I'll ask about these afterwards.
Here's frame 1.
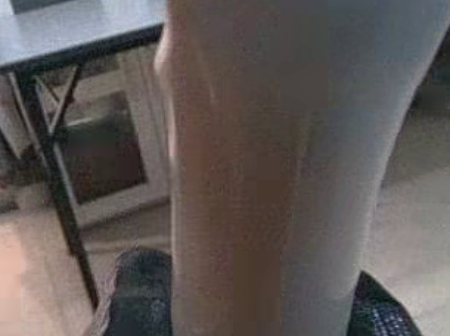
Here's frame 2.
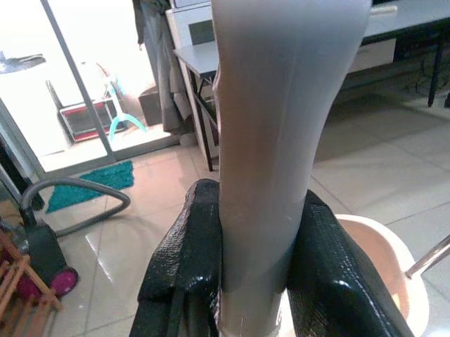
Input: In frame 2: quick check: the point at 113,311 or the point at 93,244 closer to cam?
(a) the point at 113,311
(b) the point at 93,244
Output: (a) the point at 113,311
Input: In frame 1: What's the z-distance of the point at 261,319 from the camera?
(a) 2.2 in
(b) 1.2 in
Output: (a) 2.2 in
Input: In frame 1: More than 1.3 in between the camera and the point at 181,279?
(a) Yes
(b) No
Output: (a) Yes
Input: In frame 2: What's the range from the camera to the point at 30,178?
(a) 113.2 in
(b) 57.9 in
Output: (b) 57.9 in
